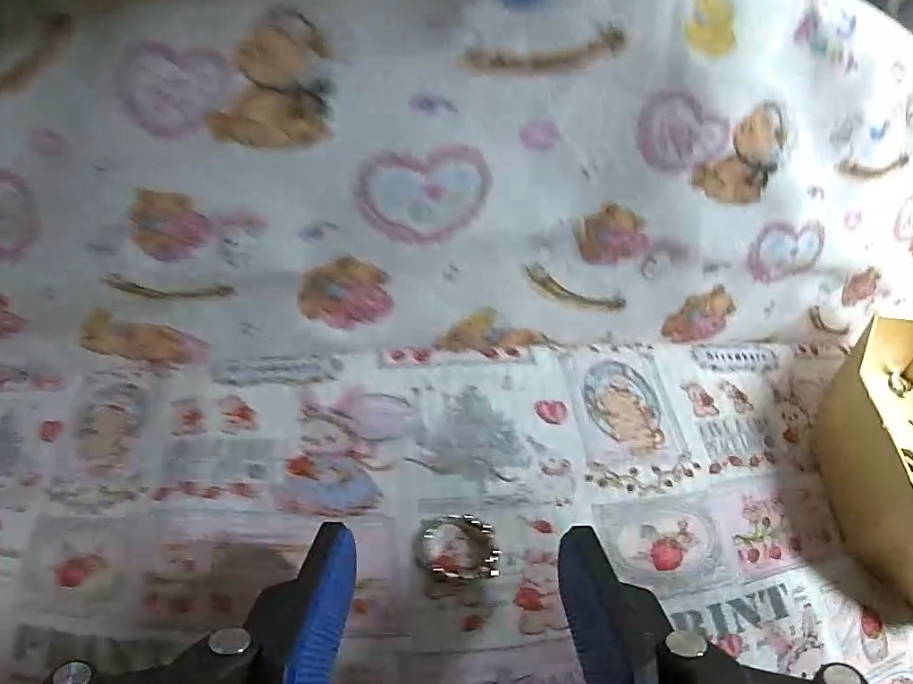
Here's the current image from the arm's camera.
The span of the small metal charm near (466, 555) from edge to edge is 23 millimeters.
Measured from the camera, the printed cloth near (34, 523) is 132 millimeters away.
